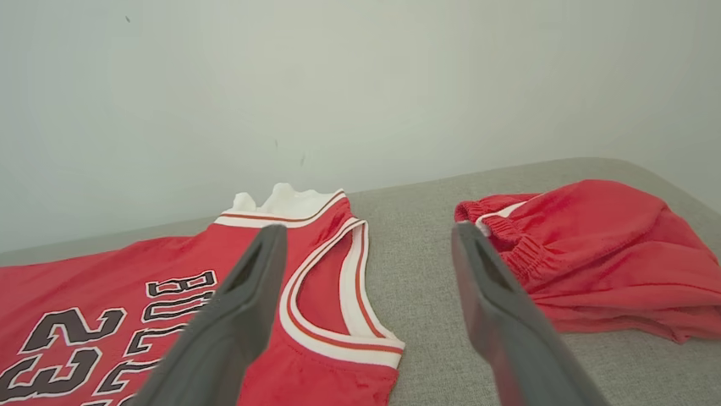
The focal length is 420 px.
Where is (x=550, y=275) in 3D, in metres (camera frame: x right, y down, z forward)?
(0.114, 0.043, 0.245)

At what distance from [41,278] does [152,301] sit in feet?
0.532

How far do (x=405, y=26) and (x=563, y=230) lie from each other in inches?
14.74

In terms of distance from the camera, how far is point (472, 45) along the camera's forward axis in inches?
22.04

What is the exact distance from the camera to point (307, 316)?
11.85 inches

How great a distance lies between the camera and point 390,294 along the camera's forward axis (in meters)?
0.315

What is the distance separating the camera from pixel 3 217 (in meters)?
0.695

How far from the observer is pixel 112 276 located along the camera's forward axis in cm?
39.6

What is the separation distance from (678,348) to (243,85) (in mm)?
560

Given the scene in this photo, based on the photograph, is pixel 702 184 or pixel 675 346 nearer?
pixel 675 346

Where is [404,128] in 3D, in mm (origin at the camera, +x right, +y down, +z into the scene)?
(65, -112, 616)

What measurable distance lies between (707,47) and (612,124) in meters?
0.166

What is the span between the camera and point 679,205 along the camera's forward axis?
1.267ft

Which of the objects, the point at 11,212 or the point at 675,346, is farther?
the point at 11,212

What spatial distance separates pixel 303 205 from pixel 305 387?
0.223 metres

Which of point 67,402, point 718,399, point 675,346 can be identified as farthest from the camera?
point 67,402

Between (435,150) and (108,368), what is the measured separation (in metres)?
0.484

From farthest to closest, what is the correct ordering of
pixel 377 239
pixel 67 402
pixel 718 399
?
1. pixel 377 239
2. pixel 67 402
3. pixel 718 399

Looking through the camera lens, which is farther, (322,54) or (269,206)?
(322,54)

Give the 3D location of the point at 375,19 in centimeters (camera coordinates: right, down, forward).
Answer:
(2.0, -24.6, 54.6)

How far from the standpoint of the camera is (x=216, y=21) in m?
0.551

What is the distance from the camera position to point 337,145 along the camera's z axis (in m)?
0.630

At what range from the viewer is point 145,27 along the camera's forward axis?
55.5 centimetres
